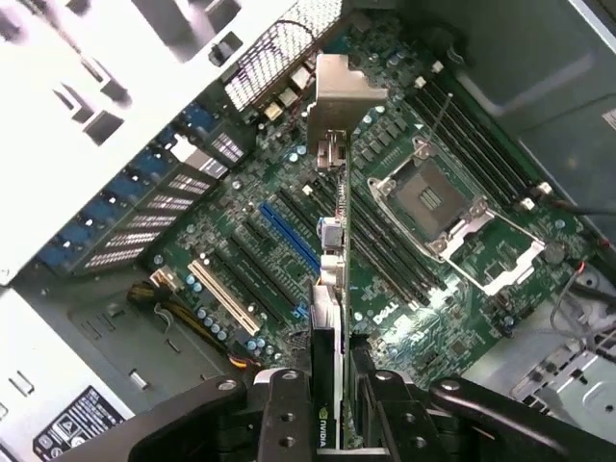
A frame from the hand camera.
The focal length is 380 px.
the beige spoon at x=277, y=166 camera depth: not found
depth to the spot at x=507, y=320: 354mm
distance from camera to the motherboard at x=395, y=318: 354mm
